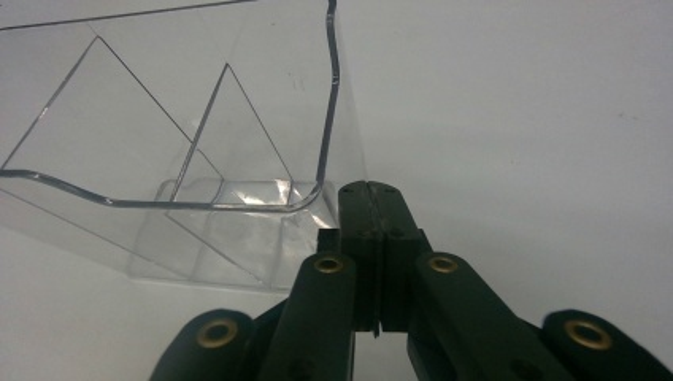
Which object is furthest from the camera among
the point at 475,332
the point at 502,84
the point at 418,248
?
the point at 502,84

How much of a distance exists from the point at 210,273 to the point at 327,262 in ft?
0.344

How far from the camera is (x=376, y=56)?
0.741 feet

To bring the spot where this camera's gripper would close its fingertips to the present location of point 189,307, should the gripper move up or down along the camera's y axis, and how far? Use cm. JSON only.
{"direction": "down", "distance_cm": 4.7}

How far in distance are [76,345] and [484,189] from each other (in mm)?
209

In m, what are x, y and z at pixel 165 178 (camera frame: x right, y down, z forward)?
(-0.106, -0.008, 0.214)

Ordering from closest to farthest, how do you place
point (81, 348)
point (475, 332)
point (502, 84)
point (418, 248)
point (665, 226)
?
point (475, 332), point (418, 248), point (665, 226), point (81, 348), point (502, 84)

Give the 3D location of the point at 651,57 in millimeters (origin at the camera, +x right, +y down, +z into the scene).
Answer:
(168, -71, 182)

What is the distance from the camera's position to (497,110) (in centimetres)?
18.6

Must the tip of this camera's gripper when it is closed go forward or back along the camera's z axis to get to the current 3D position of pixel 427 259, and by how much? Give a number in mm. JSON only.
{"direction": "back", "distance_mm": 39}

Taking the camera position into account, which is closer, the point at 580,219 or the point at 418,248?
the point at 418,248

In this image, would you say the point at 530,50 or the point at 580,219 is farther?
the point at 530,50

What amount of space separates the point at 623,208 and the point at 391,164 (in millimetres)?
103

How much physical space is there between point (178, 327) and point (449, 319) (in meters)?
0.143

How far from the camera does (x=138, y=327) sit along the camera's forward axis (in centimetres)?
16.2

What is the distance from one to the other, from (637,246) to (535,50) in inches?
4.85

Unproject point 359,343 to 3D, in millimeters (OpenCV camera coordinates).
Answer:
(10, 62, 140)

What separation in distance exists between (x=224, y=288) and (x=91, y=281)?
0.078 metres

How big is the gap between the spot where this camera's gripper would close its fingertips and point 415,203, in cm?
6.3

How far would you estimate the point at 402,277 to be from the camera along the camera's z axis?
7.8 centimetres

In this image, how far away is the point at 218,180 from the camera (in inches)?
7.83

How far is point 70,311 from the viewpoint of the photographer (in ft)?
0.571

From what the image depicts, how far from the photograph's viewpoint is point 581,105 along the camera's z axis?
177 mm

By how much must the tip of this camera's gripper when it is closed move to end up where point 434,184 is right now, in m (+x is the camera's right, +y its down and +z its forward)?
(0.040, -0.011, 0.059)

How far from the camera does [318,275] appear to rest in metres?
0.068

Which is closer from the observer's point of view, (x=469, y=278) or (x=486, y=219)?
(x=469, y=278)

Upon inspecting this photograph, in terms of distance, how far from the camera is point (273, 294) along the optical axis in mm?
157
